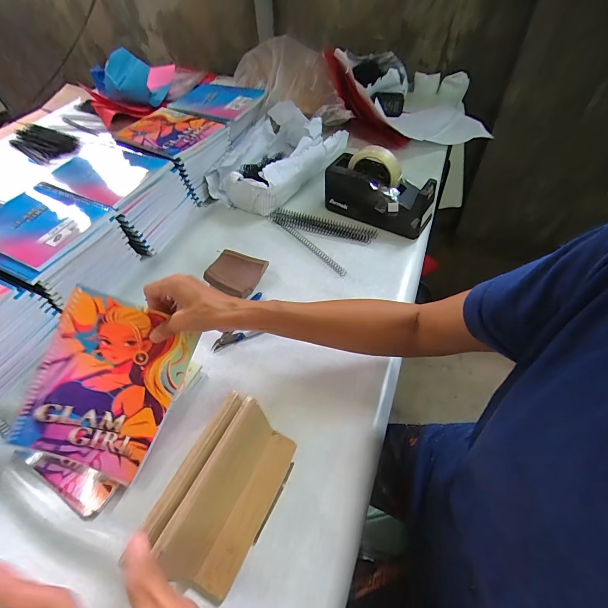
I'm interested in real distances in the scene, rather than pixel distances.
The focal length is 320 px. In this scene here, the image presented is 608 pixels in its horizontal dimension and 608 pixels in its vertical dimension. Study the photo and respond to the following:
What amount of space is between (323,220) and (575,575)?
58.6 cm

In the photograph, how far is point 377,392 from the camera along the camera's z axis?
1.426 feet

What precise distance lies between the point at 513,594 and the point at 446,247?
4.608 feet

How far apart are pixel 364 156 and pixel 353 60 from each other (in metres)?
0.693

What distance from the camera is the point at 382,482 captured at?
1.800 ft

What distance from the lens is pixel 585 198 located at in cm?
123.2

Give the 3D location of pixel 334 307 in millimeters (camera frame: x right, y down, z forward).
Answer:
(37, 4, 394)

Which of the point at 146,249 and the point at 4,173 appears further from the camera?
the point at 4,173

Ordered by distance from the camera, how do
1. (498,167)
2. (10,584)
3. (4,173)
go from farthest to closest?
(498,167) > (4,173) > (10,584)

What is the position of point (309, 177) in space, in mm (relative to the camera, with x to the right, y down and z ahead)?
(12, -276, 708)

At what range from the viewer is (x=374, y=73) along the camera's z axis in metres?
1.050

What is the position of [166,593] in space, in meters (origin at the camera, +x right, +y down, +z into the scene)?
(-0.078, 0.164, 0.184)

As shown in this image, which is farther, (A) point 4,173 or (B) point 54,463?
(A) point 4,173

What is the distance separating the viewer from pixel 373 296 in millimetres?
551

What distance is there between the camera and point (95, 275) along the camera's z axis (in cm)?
55.6

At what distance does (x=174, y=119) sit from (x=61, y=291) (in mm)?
466

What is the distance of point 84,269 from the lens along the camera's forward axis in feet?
1.762

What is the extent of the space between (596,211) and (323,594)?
159.7 cm

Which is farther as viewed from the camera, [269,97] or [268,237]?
[269,97]

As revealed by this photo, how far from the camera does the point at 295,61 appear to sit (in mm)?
807

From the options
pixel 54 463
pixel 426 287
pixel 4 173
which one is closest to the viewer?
pixel 54 463

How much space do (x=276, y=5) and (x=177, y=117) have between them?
613 millimetres

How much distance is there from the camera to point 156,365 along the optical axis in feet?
1.318
